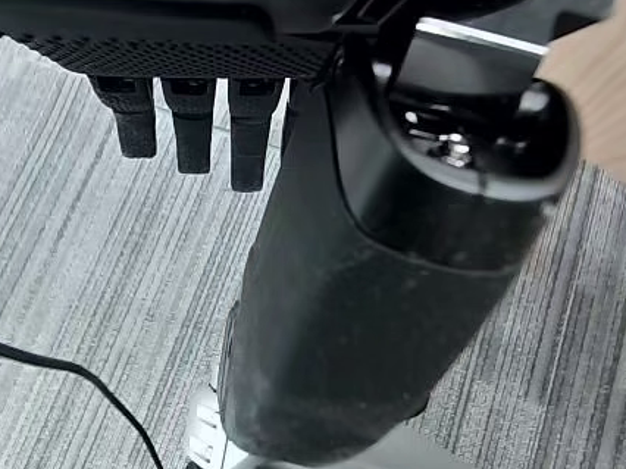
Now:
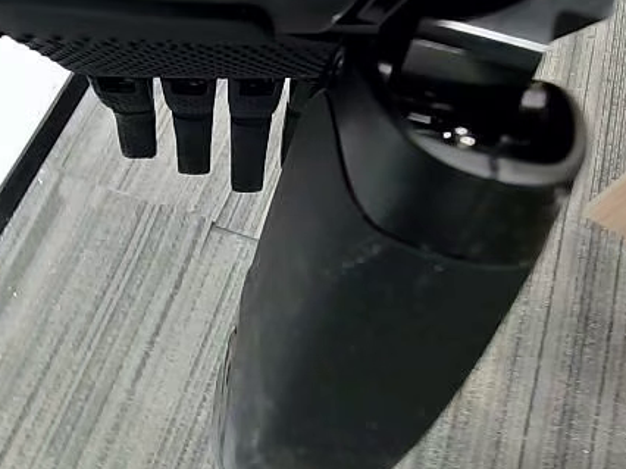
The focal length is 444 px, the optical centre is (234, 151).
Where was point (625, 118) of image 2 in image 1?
hidden
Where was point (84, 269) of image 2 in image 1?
[5, 140]
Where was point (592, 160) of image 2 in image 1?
hidden
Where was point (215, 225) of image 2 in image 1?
hidden
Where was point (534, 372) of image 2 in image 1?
hidden
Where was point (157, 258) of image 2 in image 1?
[79, 129]
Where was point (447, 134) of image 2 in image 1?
on the gripper
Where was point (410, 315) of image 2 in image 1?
on the gripper
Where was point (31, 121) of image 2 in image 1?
out of view
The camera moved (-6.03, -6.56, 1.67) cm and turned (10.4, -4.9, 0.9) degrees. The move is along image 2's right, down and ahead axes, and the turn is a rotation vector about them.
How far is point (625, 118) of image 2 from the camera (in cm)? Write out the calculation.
Match in image 1: hidden, so can't triangulate
Estimated depth: about 64.2 cm
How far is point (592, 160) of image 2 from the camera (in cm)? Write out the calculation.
Match in image 1: hidden, so can't triangulate
Estimated depth: about 61.9 cm
